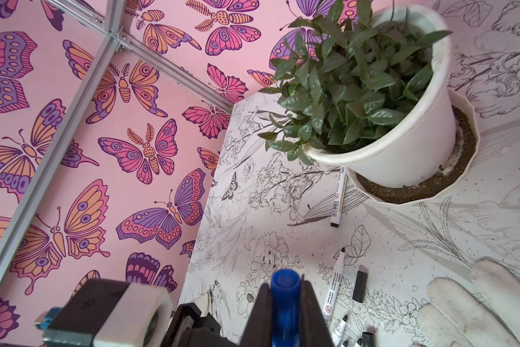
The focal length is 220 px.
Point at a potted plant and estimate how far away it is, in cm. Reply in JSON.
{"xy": [364, 99], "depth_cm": 18.2}
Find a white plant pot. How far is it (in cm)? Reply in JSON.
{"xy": [402, 158], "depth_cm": 22.4}
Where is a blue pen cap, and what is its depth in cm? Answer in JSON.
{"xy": [286, 279], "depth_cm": 8.8}
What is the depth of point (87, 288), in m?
0.12
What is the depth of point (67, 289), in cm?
54.5
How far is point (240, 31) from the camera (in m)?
0.54
